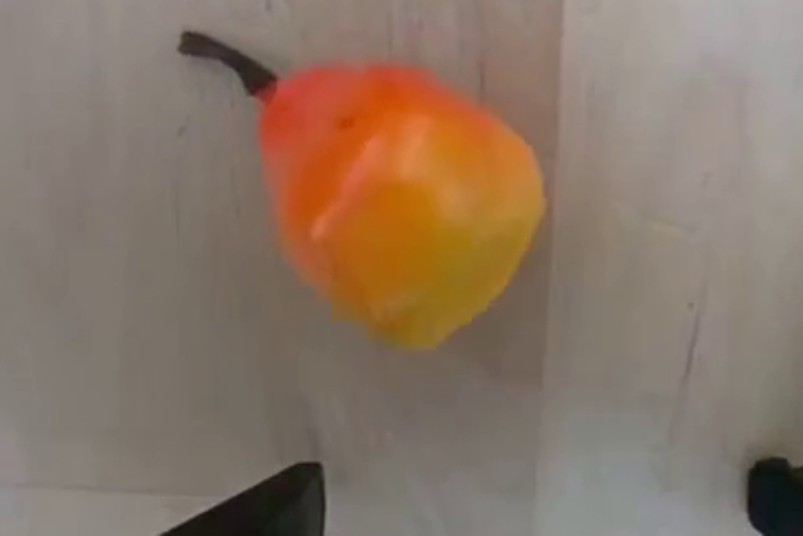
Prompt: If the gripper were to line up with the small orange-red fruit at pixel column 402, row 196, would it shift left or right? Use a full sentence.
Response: Relative to my fingers, the small orange-red fruit at pixel column 402, row 196 is on my left.

